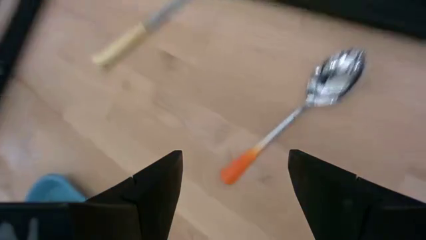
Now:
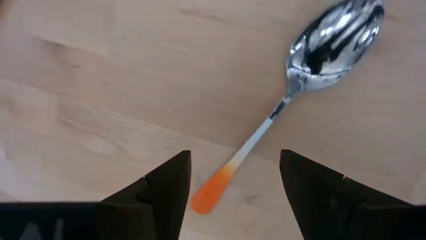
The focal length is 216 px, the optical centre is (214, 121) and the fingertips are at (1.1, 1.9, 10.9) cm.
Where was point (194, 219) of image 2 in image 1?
[218, 187]
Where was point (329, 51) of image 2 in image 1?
[332, 81]
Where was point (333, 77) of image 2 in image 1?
[334, 98]
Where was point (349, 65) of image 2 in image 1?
[344, 92]
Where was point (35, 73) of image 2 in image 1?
[150, 69]
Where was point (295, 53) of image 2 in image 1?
[313, 79]
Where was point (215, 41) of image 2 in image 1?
[265, 66]
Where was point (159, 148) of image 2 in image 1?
[210, 128]
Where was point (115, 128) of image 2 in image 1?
[185, 110]
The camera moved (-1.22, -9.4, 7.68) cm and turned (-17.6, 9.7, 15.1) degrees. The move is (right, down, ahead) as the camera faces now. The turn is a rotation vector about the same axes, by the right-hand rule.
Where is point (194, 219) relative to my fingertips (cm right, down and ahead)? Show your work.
In image 1: (218, 187)
Lens distortion: small
With the camera's turn undone = (218, 187) rotated by (17.6, -9.7, -15.1) degrees = (190, 121)
Disparity in y = 121 − 219 = -98 px
Pixels from centre = 121 − 121 = 0 px
Depth = (focal length × move down − pixels from centre × move ahead) / disparity = (216 × (-9.4) − 0 × 7.68) / (-98) = (-2030.4 − 0) / (-98) = -2030.4 / (-98) = 20.7 cm
Right of the camera = (x − centre x) × depth / focal length = (194 − 214) × 20.7 / 216 = -1.9 cm
Down from the camera = (y − centre y) × depth / focal length = (219 − 121) × 20.7 / 216 = 9.4 cm
Offset = (right, down, depth) − fingertips = (-1.9, 9.4, 20.7) − (1.1, 1.9, 10.9) = (-3.0, 7.5, 9.8) cm
Between the fingers? no
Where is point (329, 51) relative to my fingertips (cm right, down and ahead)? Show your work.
In image 1: (332, 81)
Lens distortion: small
With the camera's turn undone = (332, 81) rotated by (17.6, -9.7, -15.1) degrees = (276, -15)
Disparity in y = -15 − 51 = -66 px
Pixels from centre = -15 − 121 = -136 px
Depth = (focal length × move down − pixels from centre × move ahead) / disparity = (216 × (-9.4) − (-136) × 7.68) / (-66) = (-2030.4 − (-1044.48)) / (-66) = -985.92 / (-66) = 14.9 cm
Right of the camera = (x − centre x) × depth / focal length = (329 − 214) × 14.9 / 216 = 7.9 cm
Down from the camera = (y − centre y) × depth / focal length = (51 − 121) × 14.9 / 216 = -4.8 cm
Offset = (right, down, depth) − fingertips = (7.9, -4.8, 14.9) − (1.1, 1.9, 10.9) = (6.8, -6.7, 4.0) cm
Between the fingers? no
